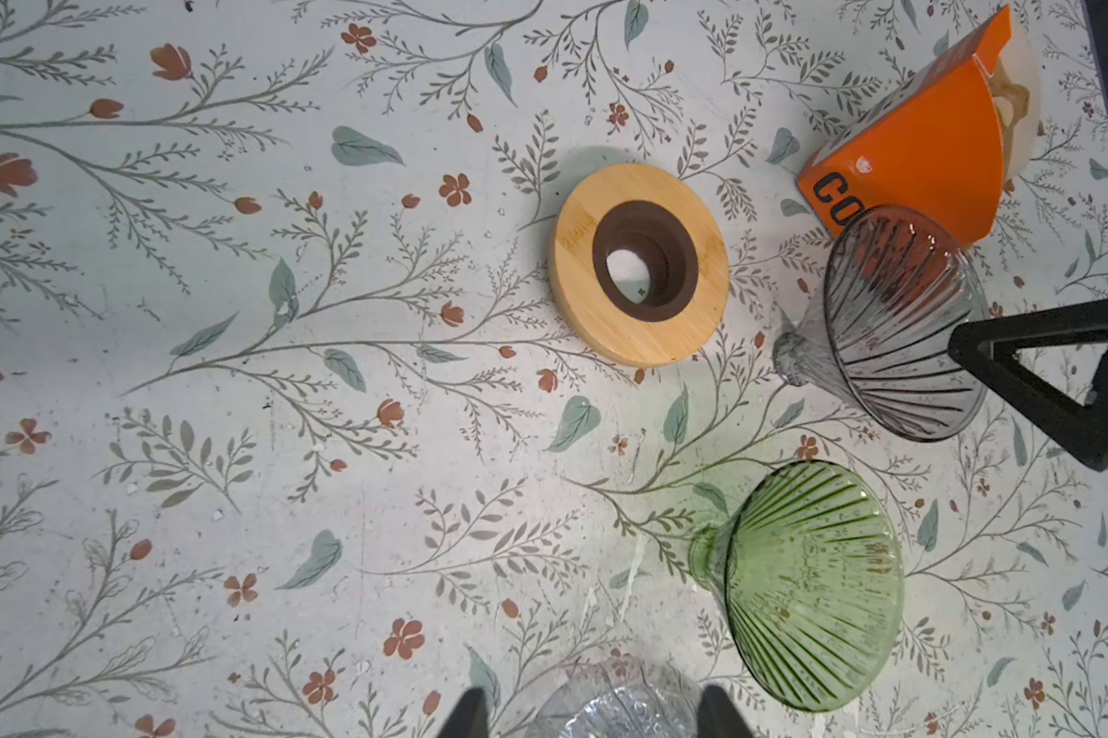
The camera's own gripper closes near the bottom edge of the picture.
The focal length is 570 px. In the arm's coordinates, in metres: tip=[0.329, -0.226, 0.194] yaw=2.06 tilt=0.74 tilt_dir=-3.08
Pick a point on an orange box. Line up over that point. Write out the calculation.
Orange box: at (935, 149)
Spot straight below the gripper: (444, 593)
Offset right in the picture ≈ 0.234 m
Offset up in the picture ≈ 0.210 m
Picture right, in the arm's axes = (cos(yaw), sin(yaw)) = (cos(2.06), sin(2.06)) = (-0.470, 0.883)
Picture up, in the arm's axes = (-sin(yaw), cos(yaw)) = (-0.883, -0.470)
Move = offset right * picture right + offset up * picture up = 0.234 * (-0.470, 0.883) + 0.210 * (-0.883, -0.470) = (-0.295, 0.108) m
New position = tip + move = (0.329, -0.226) + (-0.295, 0.108) = (0.034, -0.118) m
Length of the move = sqrt((-0.295)^2 + 0.108^2) = 0.314 m
Lined up before the move (within 0.02 m)? 0.314 >= 0.02, so no
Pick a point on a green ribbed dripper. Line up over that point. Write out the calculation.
Green ribbed dripper: at (800, 563)
Spot straight below the gripper: (444, 593)
Offset right in the picture ≈ 0.172 m
Offset up in the picture ≈ 0.009 m
Picture right, in the arm's axes = (cos(yaw), sin(yaw)) = (cos(2.06), sin(2.06)) = (-0.470, 0.883)
Picture up, in the arm's axes = (-sin(yaw), cos(yaw)) = (-0.883, -0.470)
Move = offset right * picture right + offset up * picture up = 0.172 * (-0.470, 0.883) + 0.009 * (-0.883, -0.470) = (-0.089, 0.148) m
New position = tip + move = (0.329, -0.226) + (-0.089, 0.148) = (0.240, -0.078) m
Length of the move = sqrt((-0.089)^2 + 0.148^2) = 0.173 m
Lined up before the move (within 0.02 m)? 0.173 >= 0.02, so no
